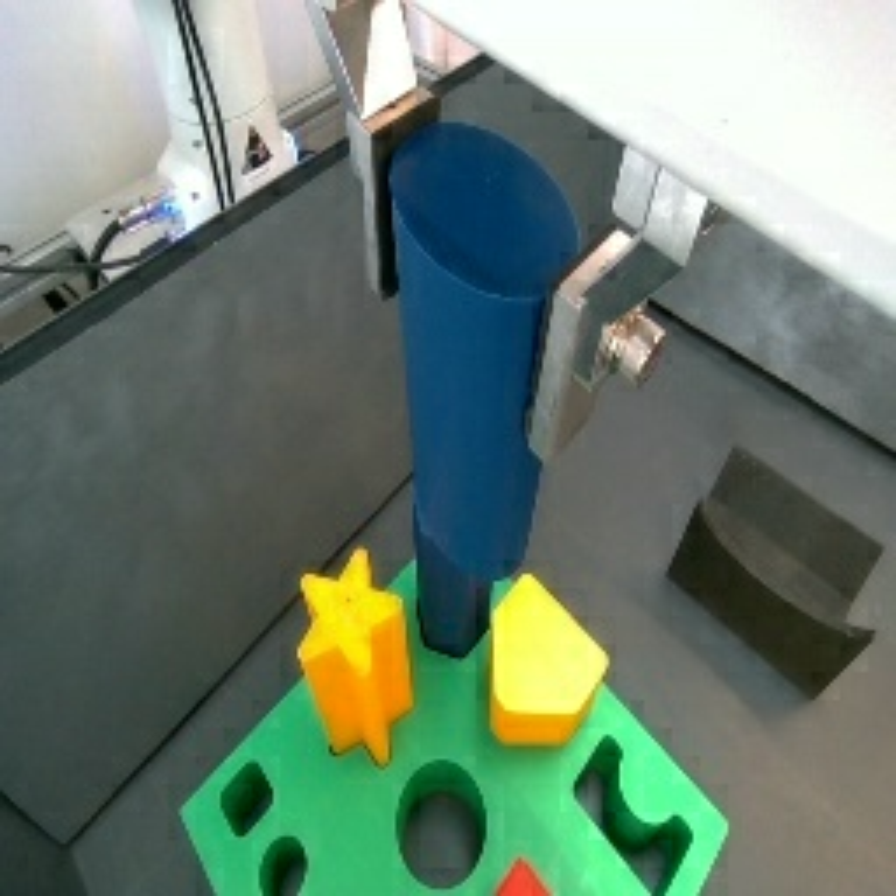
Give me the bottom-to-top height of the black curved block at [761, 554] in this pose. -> Around 6.3 cm.
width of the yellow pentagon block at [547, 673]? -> Around 6.4 cm.
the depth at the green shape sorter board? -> Around 32.6 cm.
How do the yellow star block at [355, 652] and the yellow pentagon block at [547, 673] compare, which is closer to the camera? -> The yellow star block.
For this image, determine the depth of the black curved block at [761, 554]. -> Around 45.2 cm.
